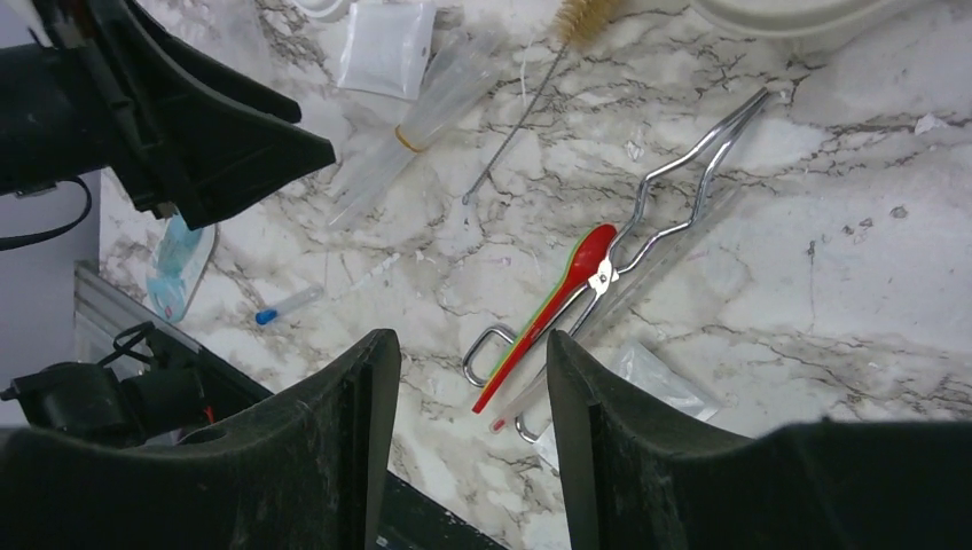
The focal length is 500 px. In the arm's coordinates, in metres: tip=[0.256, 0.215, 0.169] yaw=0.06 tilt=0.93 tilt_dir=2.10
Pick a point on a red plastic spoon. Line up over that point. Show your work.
Red plastic spoon: pixel (588, 252)
Spot straight below the gripper: (618, 294)
Gap right in the image ≈ -0.017 m
Gap up in the image ≈ 0.023 m
Image right, in the arm's axes = (cos(yaw), sin(yaw)) = (cos(0.06), sin(0.06)) = (0.998, 0.060)
Image up, in the arm's axes = (-sin(yaw), cos(yaw)) = (-0.060, 0.998)
Move = gap right × image right + gap up × image up = -0.017 × (0.998, 0.060) + 0.023 × (-0.060, 0.998) = (-0.018, 0.022) m
New position = tip + move = (0.256, 0.215) + (-0.018, 0.022) = (0.238, 0.237) m
Length of the move = √((-0.018)² + 0.022²) = 0.028 m
Lined up before moving (within 0.02 m)? 0.028 ≥ 0.02, so no
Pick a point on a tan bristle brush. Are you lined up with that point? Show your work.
Tan bristle brush: pixel (575, 37)
Spot straight below the gripper: (618, 294)
Gap right in the image ≈ -0.025 m
Gap up in the image ≈ 0.144 m
Image right, in the arm's axes = (cos(yaw), sin(yaw)) = (cos(0.06), sin(0.06)) = (0.998, 0.060)
Image up, in the arm's axes = (-sin(yaw), cos(yaw)) = (-0.060, 0.998)
Move = gap right × image right + gap up × image up = -0.025 × (0.998, 0.060) + 0.144 × (-0.060, 0.998) = (-0.034, 0.142) m
New position = tip + move = (0.256, 0.215) + (-0.034, 0.142) = (0.222, 0.357) m
Length of the move = √((-0.034)² + 0.142²) = 0.146 m
Lined up (within 0.02 m)? 0.146 ≥ 0.02, so no
